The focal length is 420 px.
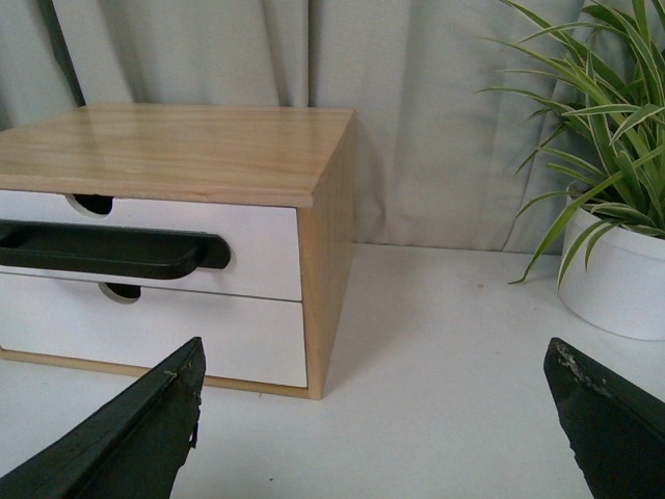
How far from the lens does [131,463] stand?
0.236 ft

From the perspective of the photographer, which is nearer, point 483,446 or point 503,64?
point 483,446

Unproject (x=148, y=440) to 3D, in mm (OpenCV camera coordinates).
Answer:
(-34, 35, 76)

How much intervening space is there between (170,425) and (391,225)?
0.54 meters

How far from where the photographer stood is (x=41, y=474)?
0.06 metres

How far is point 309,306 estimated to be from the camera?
12.75 inches

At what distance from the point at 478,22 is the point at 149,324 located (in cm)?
45.9

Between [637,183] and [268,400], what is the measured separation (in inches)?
16.72

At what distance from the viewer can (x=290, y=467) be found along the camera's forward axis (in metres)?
0.33

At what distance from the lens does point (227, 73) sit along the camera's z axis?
1.642 ft

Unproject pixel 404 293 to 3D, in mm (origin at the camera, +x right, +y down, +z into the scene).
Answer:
(92, 50, 530)

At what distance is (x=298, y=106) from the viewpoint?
50.9cm

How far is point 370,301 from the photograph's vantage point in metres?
0.52

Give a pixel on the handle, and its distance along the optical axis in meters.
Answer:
(115,254), 0.296 meters

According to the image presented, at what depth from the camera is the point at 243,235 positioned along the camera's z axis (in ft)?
0.98

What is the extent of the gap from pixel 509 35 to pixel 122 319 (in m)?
0.49

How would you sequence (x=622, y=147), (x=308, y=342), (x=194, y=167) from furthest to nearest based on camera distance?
(x=622, y=147) > (x=308, y=342) > (x=194, y=167)

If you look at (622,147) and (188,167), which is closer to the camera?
(188,167)
